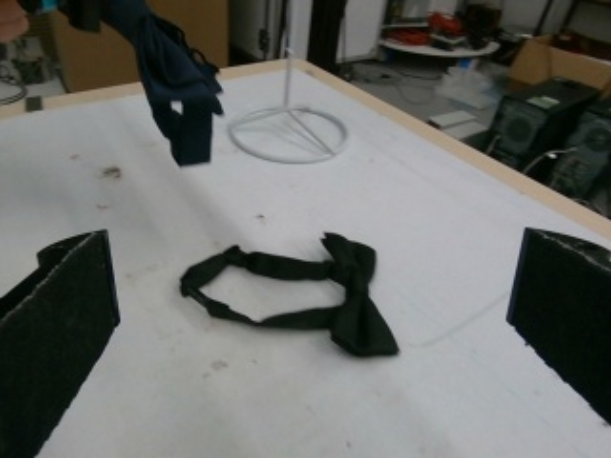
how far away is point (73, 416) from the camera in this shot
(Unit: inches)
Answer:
8.2 inches or so.
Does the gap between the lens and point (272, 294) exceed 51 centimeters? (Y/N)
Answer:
N
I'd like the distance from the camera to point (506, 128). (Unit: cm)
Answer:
Depth: 151.6 centimeters.
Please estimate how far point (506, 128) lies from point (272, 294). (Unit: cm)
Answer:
The distance is about 147.9 centimeters.
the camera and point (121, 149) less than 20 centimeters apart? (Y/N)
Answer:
N
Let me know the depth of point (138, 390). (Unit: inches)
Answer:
Its depth is about 8.8 inches.
